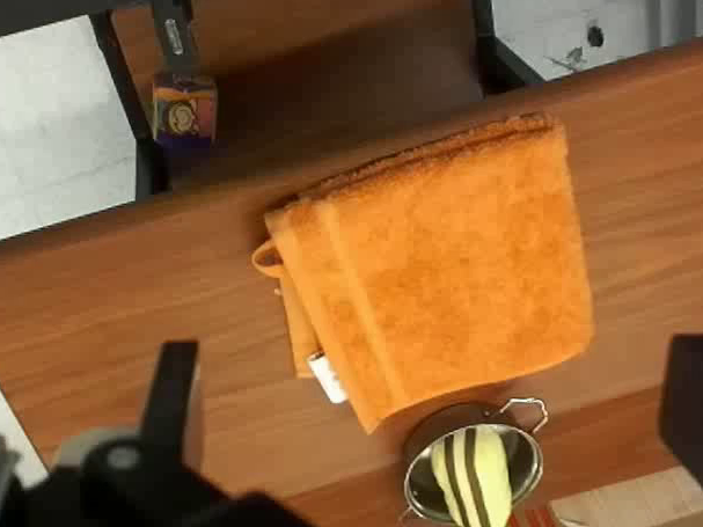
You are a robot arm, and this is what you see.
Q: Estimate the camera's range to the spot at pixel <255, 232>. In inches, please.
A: 20.7 in
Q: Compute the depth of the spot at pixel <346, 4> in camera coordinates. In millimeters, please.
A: 1138 mm
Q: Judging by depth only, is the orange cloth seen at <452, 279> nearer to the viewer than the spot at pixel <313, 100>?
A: yes
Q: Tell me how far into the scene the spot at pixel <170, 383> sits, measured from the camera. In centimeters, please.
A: 13.8 cm
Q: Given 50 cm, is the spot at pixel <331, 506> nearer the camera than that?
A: no
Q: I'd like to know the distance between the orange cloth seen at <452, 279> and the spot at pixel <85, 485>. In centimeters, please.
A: 44.2 cm
